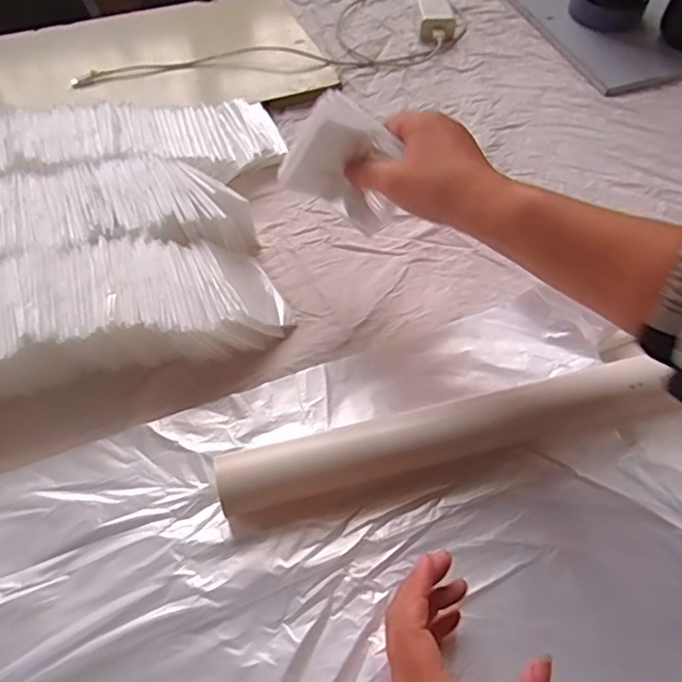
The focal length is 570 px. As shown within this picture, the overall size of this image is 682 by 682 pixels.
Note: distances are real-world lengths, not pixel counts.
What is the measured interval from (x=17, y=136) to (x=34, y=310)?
0.200 meters

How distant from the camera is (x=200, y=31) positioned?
67.99 inches

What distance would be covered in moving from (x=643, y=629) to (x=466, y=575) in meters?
0.110

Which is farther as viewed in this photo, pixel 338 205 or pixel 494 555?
pixel 338 205

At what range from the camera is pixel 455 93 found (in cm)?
65.0

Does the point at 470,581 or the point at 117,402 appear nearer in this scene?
the point at 470,581

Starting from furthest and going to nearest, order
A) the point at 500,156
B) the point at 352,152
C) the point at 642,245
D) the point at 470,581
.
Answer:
the point at 500,156 → the point at 352,152 → the point at 470,581 → the point at 642,245

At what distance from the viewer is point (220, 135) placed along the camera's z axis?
1.806 feet

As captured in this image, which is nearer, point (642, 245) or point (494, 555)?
point (642, 245)

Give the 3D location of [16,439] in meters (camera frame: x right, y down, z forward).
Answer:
(-0.241, 0.073, 0.420)

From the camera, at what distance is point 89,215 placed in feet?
1.461

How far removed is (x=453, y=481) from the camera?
39.6 cm

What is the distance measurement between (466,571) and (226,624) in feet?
0.500

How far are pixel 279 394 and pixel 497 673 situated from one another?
0.225 m

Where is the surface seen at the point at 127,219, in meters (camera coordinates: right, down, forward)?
(-0.170, -0.097, 0.448)

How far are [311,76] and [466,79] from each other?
181 mm

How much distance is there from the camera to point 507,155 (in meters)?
0.595

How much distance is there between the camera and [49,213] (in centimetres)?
44.5

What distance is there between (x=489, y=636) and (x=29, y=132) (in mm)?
535

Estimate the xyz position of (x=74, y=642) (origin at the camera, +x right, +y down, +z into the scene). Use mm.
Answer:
(-158, 178, 338)

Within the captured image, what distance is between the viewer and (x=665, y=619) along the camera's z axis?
36.4 centimetres

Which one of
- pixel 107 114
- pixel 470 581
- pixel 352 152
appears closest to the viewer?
pixel 470 581

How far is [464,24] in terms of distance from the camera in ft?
2.365
